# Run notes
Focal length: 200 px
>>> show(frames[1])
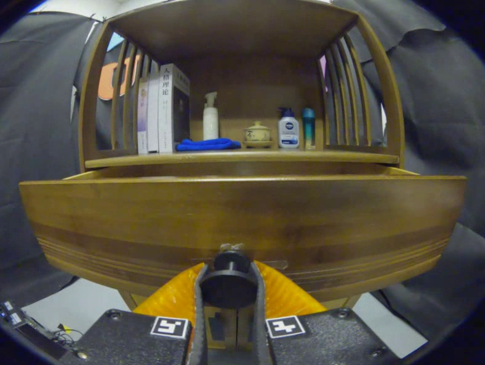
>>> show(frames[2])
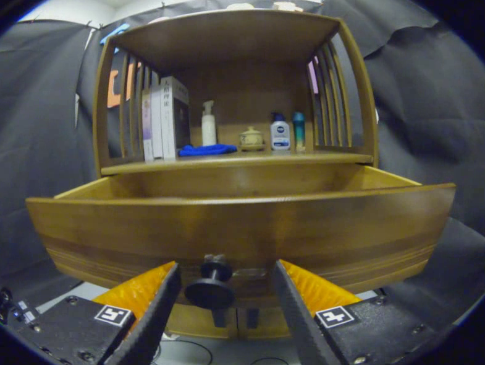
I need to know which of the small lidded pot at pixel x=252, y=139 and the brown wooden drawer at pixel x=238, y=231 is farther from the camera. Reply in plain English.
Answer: The small lidded pot, by depth.
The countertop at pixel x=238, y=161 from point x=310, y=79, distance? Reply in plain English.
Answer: I get 19.4 inches.
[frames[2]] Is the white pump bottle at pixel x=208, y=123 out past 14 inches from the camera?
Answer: yes
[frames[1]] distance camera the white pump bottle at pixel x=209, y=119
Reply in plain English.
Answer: Looks like 21.1 inches.
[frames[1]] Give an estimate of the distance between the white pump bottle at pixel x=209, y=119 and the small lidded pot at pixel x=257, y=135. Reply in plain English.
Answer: approx 5.8 inches
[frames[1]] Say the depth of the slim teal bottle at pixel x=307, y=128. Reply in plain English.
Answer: Depth: 22.1 inches.
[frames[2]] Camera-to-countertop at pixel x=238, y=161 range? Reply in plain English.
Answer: Roughly 12.2 inches.
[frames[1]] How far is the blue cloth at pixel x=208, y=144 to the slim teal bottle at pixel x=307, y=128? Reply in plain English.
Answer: About 12.2 inches, straight-line.
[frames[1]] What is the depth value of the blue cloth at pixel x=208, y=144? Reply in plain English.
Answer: Approximately 18.1 inches.
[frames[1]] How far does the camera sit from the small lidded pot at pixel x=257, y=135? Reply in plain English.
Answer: 20.3 inches or so.
